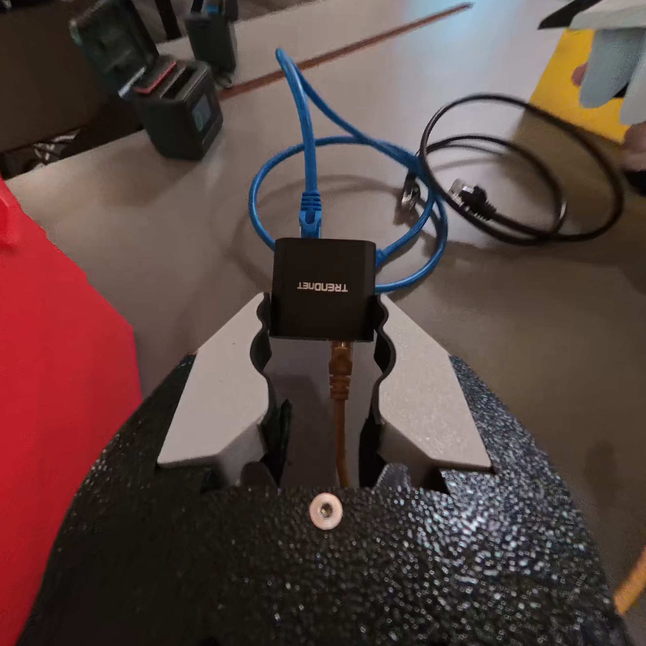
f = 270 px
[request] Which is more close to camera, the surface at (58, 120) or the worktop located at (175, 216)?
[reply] The worktop located at (175, 216).
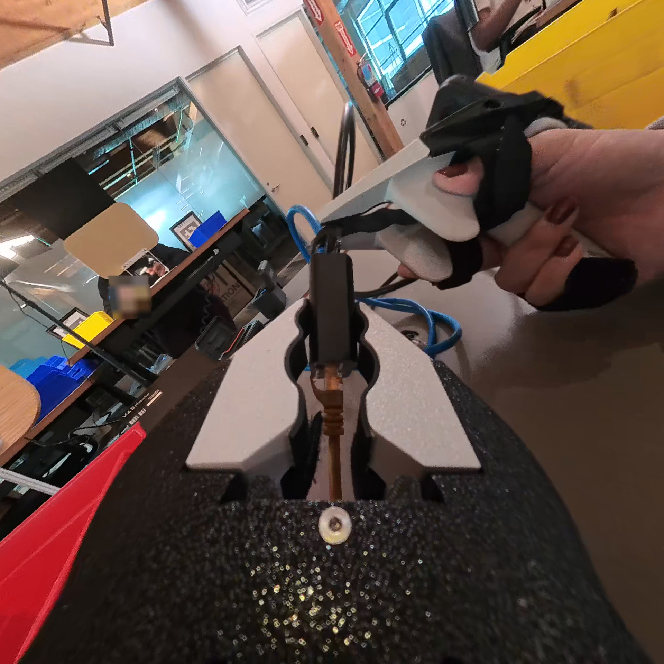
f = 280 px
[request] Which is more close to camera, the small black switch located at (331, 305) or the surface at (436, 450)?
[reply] The surface at (436, 450).
